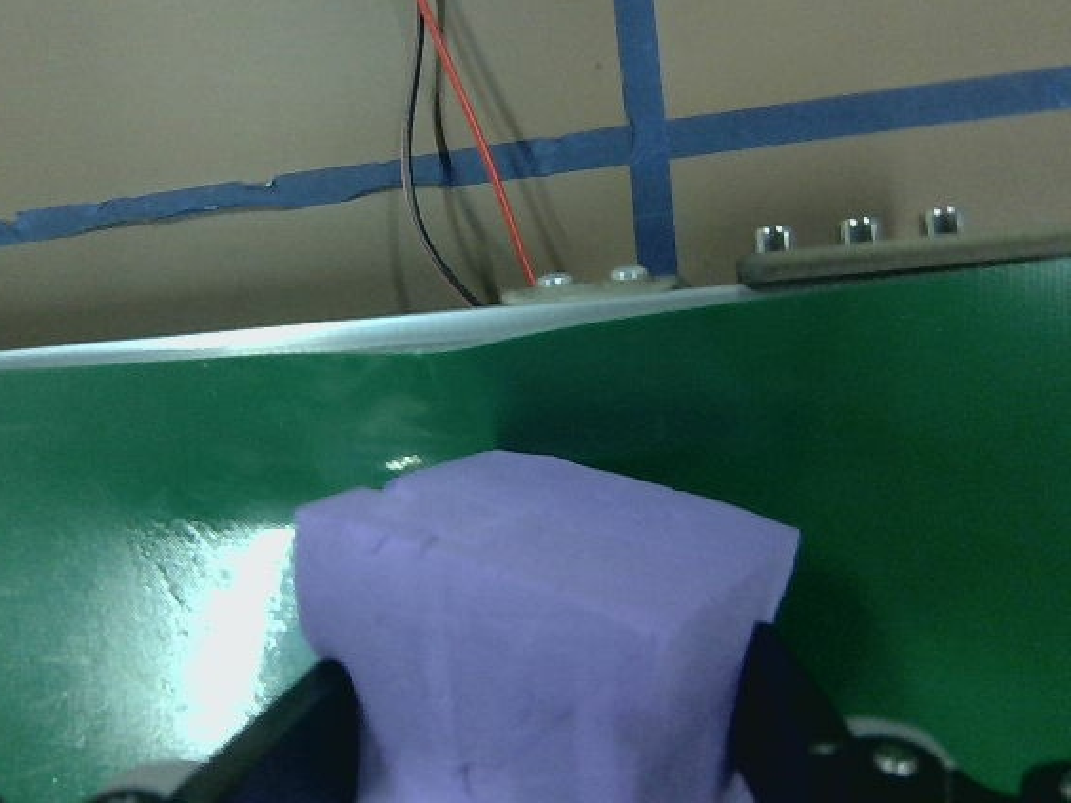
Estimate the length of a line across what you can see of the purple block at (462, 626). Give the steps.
Actual size ≈ 7.0 cm
Edges: (303, 626), (752, 626)
Size in pixels = 752 - 303 = 449 px
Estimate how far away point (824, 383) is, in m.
0.151
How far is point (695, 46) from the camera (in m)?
0.220
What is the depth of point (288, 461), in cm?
17.6
